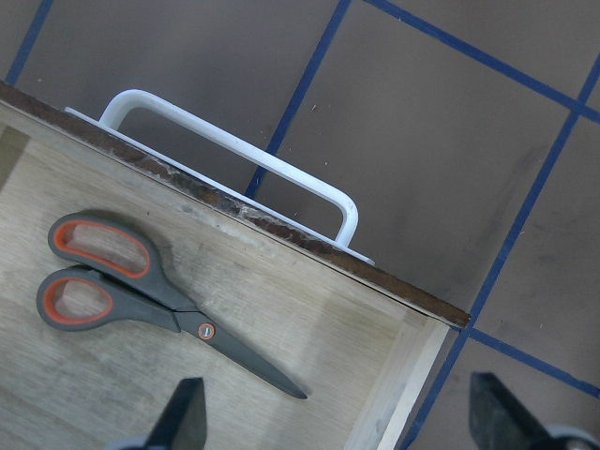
**Question:** Depth-wise, pixel <364, 310> or pixel <314, 40>: which comes first?
**Answer:** Pixel <364, 310>.

**Question:** From where this photo was taken, how far away is pixel <521, 240>? (Unit: millimeters) Spell it out.
**Answer:** Four hundred eighteen millimetres.

**Question:** In the actual world, pixel <521, 240> is how far from pixel <392, 131>? (Unit: millimeters) Spell it out.
**Answer:** One hundred sixty-three millimetres.

**Question:** How far is pixel <45, 274> from where the picture was taken? (Unit: millimeters) Spell it out.
**Answer:** Two hundred eighty-seven millimetres.

**Question:** Work out how far pixel <160, 84> is from the camera's viewpoint. (Unit: millimeters) Spell it out.
**Answer:** Three hundred ninety-eight millimetres.

**Question:** Depth to pixel <392, 131>, please. (Unit: millimeters) Spell it out.
**Answer:** Four hundred seven millimetres.

